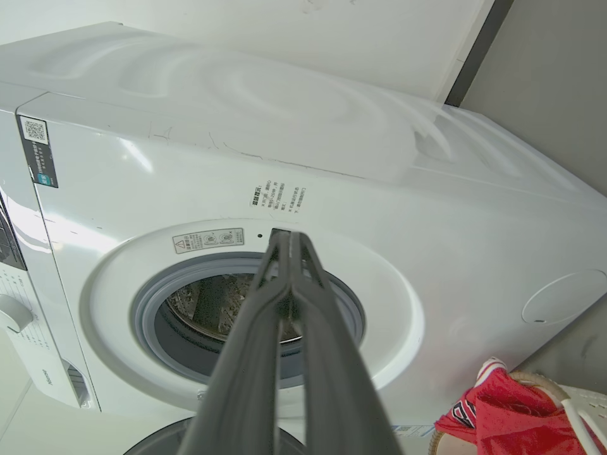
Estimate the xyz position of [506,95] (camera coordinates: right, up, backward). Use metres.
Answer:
(0.458, 0.299, -0.714)

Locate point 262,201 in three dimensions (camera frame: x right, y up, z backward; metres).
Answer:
(-0.040, 0.025, -0.299)

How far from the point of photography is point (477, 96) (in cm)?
81.0

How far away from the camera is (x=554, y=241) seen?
0.362 metres

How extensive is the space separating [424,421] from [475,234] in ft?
1.689

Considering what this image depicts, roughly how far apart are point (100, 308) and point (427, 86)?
0.892 m

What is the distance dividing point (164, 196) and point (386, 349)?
0.416 metres

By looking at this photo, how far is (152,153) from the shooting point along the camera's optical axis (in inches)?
10.34

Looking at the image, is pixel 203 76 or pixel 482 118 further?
pixel 482 118

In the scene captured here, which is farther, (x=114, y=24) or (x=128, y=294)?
(x=114, y=24)

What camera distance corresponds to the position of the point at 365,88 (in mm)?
689

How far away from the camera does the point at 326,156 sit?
0.313 metres

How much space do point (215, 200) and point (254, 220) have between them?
0.182 feet

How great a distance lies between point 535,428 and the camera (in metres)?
0.402

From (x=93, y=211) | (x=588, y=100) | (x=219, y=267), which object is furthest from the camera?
(x=588, y=100)

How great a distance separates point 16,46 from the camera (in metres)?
0.346

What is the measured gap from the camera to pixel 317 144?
334 millimetres

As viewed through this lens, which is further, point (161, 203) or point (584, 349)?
point (584, 349)

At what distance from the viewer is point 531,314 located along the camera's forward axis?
17.62 inches

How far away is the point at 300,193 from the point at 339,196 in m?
0.038

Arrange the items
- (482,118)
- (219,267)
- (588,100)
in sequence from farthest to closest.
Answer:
1. (482,118)
2. (588,100)
3. (219,267)

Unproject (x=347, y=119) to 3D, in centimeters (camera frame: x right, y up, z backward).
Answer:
(6.2, 15.4, -44.4)

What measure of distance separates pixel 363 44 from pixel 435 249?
635 mm
